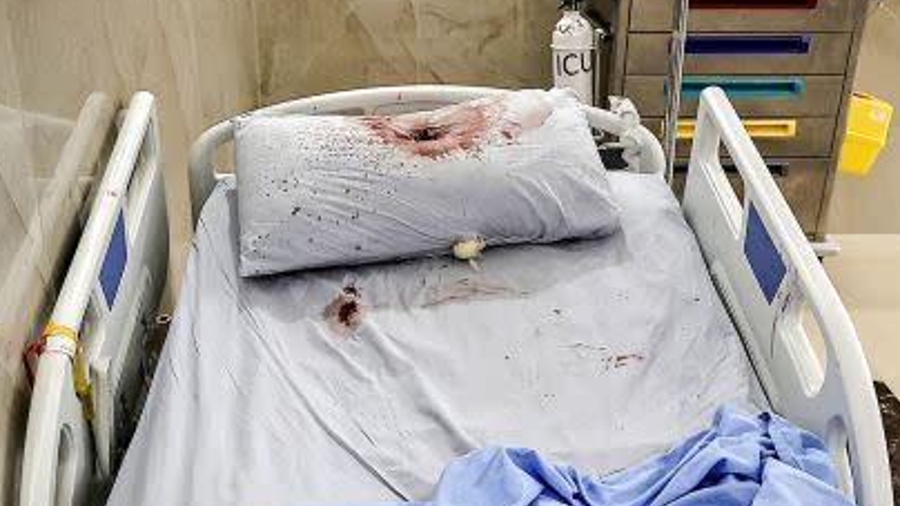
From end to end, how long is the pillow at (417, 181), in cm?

53.2 centimetres

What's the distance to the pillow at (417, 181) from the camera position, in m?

1.877 metres

